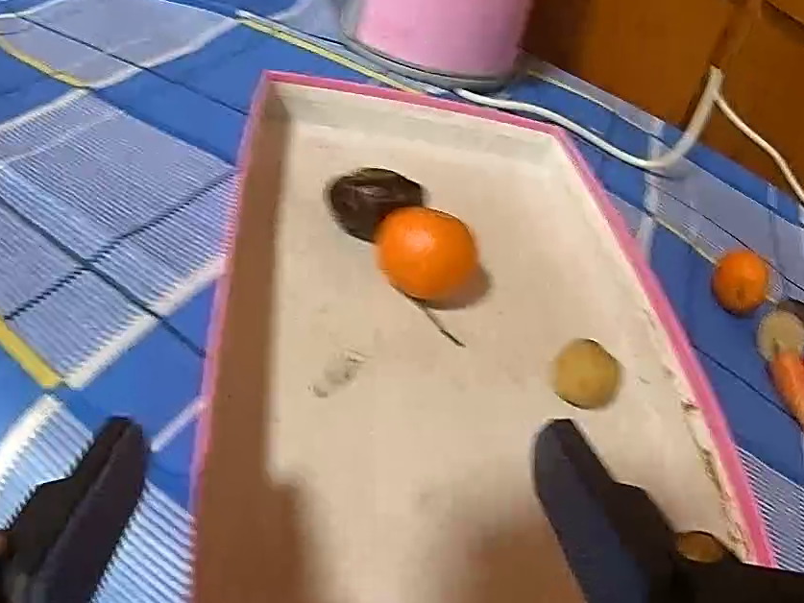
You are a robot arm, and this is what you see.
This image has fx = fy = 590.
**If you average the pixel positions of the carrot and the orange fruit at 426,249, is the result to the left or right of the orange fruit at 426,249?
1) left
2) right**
2) right

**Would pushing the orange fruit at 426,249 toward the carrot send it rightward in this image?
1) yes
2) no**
1) yes

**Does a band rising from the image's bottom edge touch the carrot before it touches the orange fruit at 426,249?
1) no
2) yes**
2) yes

